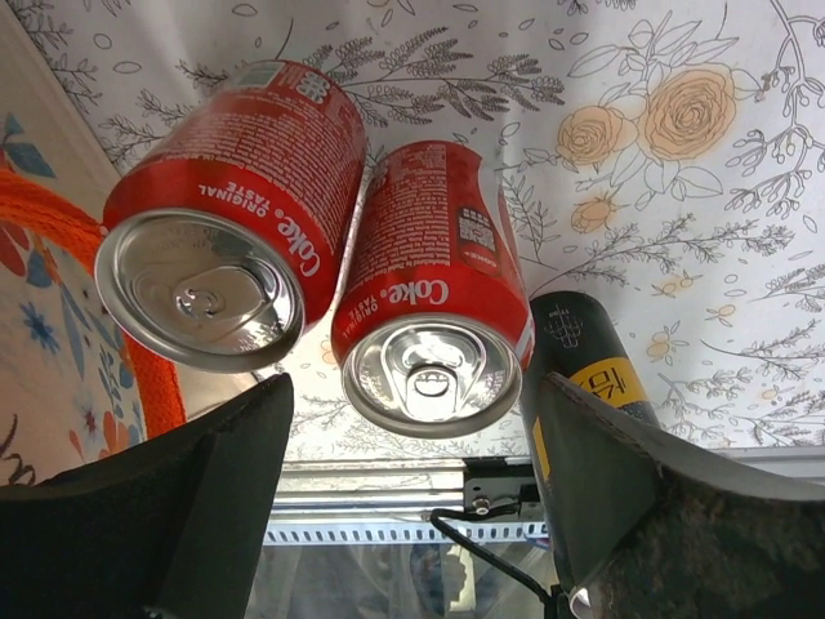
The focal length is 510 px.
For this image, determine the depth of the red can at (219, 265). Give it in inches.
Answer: About 5.0 inches.
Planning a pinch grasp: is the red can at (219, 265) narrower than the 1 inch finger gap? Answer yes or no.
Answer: No.
